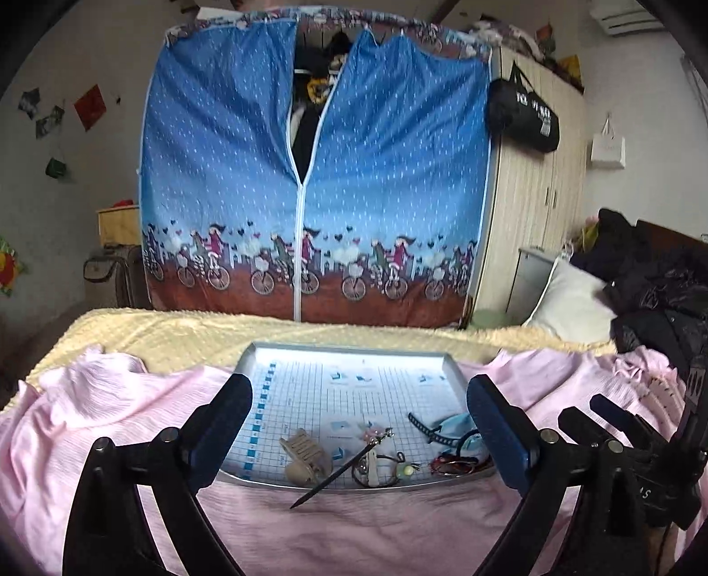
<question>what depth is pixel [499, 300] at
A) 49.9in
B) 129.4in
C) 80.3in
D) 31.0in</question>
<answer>A</answer>
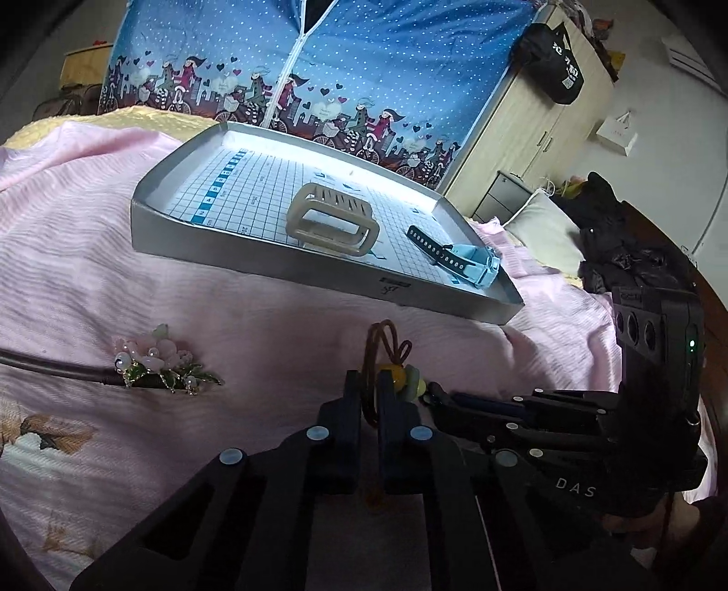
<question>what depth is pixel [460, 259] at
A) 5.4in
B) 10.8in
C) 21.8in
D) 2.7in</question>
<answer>B</answer>
